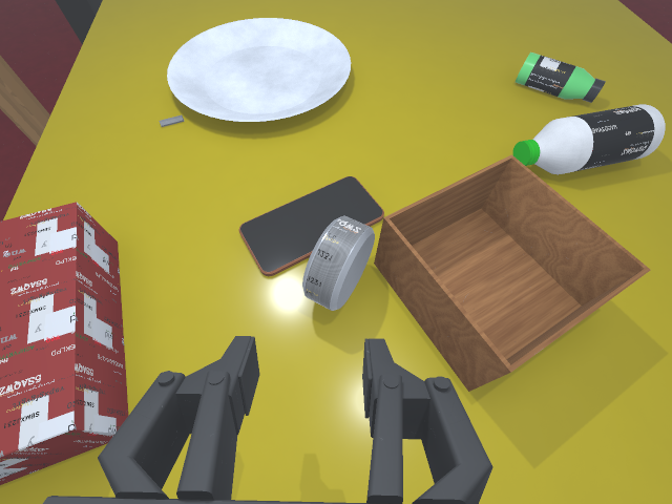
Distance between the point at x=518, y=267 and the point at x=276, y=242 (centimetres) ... 26.2 centimetres
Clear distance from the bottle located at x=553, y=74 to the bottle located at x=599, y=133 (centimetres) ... 5.8 centimetres
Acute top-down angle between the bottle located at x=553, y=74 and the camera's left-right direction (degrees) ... 34 degrees
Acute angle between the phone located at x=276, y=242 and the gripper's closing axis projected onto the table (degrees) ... 32 degrees
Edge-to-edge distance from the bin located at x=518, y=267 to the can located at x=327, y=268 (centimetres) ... 0.4 centimetres
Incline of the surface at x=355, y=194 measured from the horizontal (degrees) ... 0 degrees
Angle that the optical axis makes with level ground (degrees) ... 59 degrees
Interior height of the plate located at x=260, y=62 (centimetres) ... 2.3 centimetres
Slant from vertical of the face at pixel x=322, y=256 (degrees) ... 62 degrees
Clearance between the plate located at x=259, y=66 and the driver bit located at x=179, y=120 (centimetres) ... 2.0 centimetres
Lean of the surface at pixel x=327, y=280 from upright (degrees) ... 39 degrees
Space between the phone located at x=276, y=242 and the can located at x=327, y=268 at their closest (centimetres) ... 1.6 centimetres
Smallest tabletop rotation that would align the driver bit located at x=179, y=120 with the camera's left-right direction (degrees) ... 24 degrees
